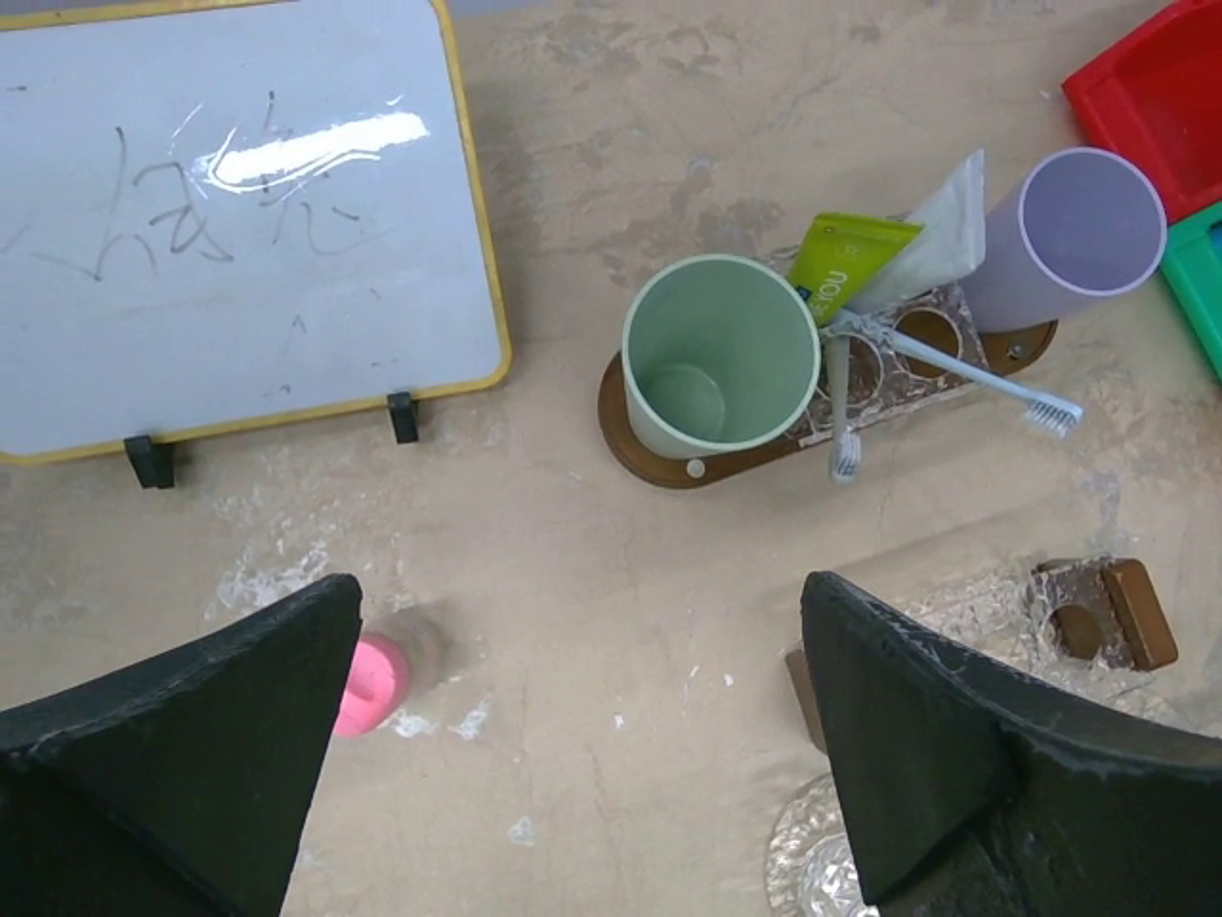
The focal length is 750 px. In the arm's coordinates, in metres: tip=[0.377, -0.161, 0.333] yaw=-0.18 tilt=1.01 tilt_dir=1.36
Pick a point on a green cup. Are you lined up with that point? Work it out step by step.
Green cup: at (718, 333)
Where the gripper would land if it went straight down: (573, 598)
Gap right in the picture ~ 0.074 m
Gap up in the picture ~ 0.139 m
Picture right, in the arm's axes = (cos(yaw), sin(yaw)) = (cos(-0.18), sin(-0.18)) = (0.984, -0.179)
Picture up, in the arm's axes = (-sin(yaw), cos(yaw)) = (0.179, 0.984)
Move = gap right * picture right + gap up * picture up = 0.074 * (0.984, -0.179) + 0.139 * (0.179, 0.984) = (0.098, 0.124) m
Target = tip + move = (0.377, -0.161) + (0.098, 0.124) = (0.475, -0.037) m
Distance to move = sqrt(0.098**2 + 0.124**2) = 0.158 m
Lined up (within 0.02 m)? 0.158 >= 0.02, so no
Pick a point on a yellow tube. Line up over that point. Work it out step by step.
Yellow tube: at (846, 249)
Where the gripper would land if it went straight down: (573, 598)
Gap right in the picture ~ 0.119 m
Gap up in the picture ~ 0.153 m
Picture right, in the arm's axes = (cos(yaw), sin(yaw)) = (cos(-0.18), sin(-0.18)) = (0.984, -0.179)
Picture up, in the arm's axes = (-sin(yaw), cos(yaw)) = (0.179, 0.984)
Move = gap right * picture right + gap up * picture up = 0.119 * (0.984, -0.179) + 0.153 * (0.179, 0.984) = (0.144, 0.129) m
Target = tip + move = (0.377, -0.161) + (0.144, 0.129) = (0.521, -0.032) m
Distance to move = sqrt(0.144**2 + 0.129**2) = 0.193 m
Lined up before the move (within 0.02 m)? 0.193 >= 0.02, so no
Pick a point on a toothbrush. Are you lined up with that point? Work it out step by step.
Toothbrush: at (1051, 411)
Where the gripper would land if it went straight down: (573, 598)
Gap right in the picture ~ 0.215 m
Gap up in the picture ~ 0.083 m
Picture right, in the arm's axes = (cos(yaw), sin(yaw)) = (cos(-0.18), sin(-0.18)) = (0.984, -0.179)
Picture up, in the arm's axes = (-sin(yaw), cos(yaw)) = (0.179, 0.984)
Move = gap right * picture right + gap up * picture up = 0.215 * (0.984, -0.179) + 0.083 * (0.179, 0.984) = (0.226, 0.043) m
Target = tip + move = (0.377, -0.161) + (0.226, 0.043) = (0.603, -0.118) m
Distance to move = sqrt(0.226**2 + 0.043**2) = 0.230 m
Lined up (within 0.02 m)? 0.230 >= 0.02, so no
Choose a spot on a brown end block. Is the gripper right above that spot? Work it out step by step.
Brown end block: at (1127, 581)
Where the gripper would land if it went straight down: (573, 598)
Gap right in the picture ~ 0.300 m
Gap up in the picture ~ 0.009 m
Picture right, in the arm's axes = (cos(yaw), sin(yaw)) = (cos(-0.18), sin(-0.18)) = (0.984, -0.179)
Picture up, in the arm's axes = (-sin(yaw), cos(yaw)) = (0.179, 0.984)
Move = gap right * picture right + gap up * picture up = 0.300 * (0.984, -0.179) + 0.009 * (0.179, 0.984) = (0.297, -0.045) m
Target = tip + move = (0.377, -0.161) + (0.297, -0.045) = (0.674, -0.206) m
Distance to move = sqrt(0.297**2 + (-0.045)**2) = 0.300 m
Lined up (within 0.02 m)? 0.300 >= 0.02, so no
